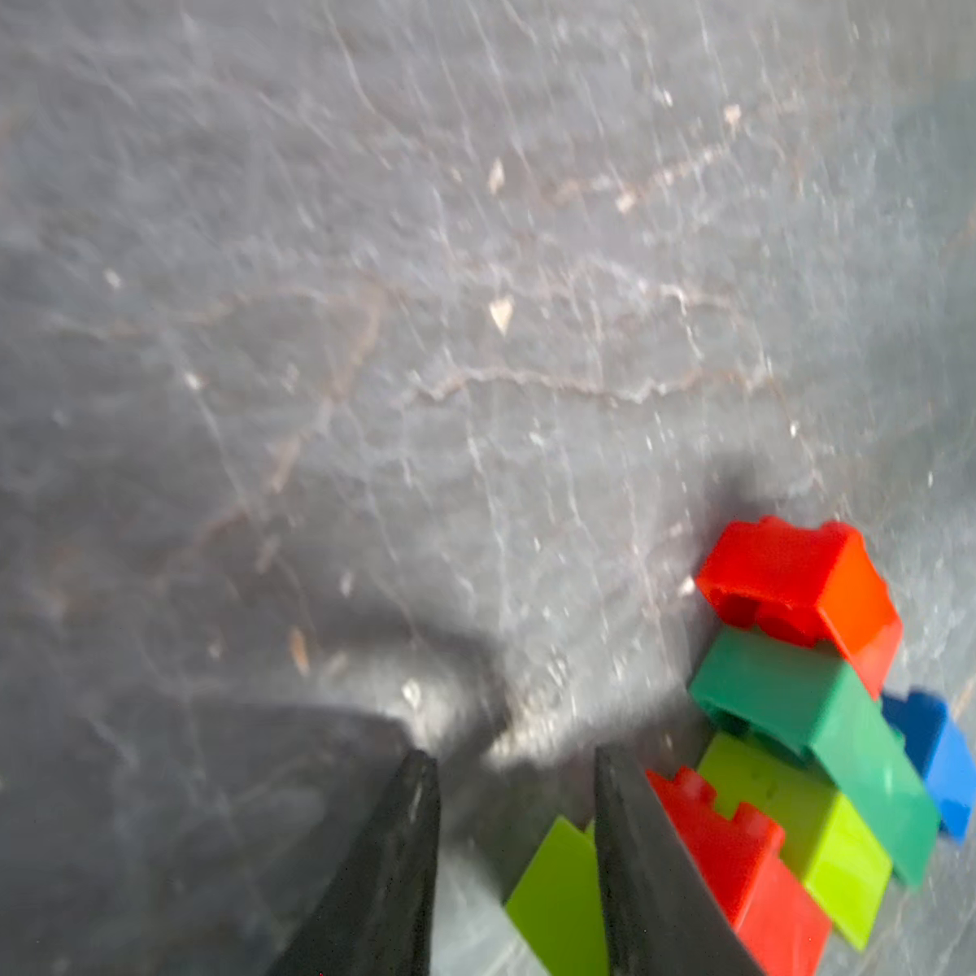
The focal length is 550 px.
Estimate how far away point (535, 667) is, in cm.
11.0
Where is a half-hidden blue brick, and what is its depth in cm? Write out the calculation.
Pixel: (920, 713)
Edges: (908, 696), (970, 815)
Span in pixels = √((970 − 908)² + (815 − 696)²) = 134 px
Physical span ≈ 3.4 cm
Distance from the camera = focal length × physical span ÷ span in pixels = 550 × 3.4 ÷ 134 = 14.0 cm
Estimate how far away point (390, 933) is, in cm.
6.9
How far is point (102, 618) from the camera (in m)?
0.073
